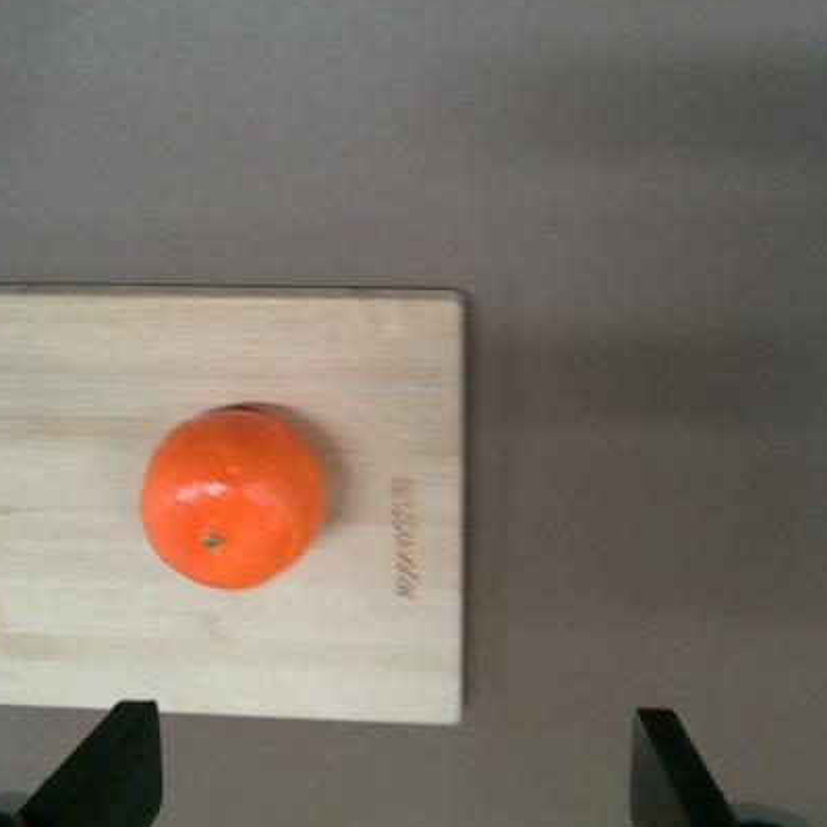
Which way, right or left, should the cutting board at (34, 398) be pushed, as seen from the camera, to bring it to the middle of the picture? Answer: Right.
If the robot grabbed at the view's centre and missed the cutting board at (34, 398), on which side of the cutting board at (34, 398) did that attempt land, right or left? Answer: Right.
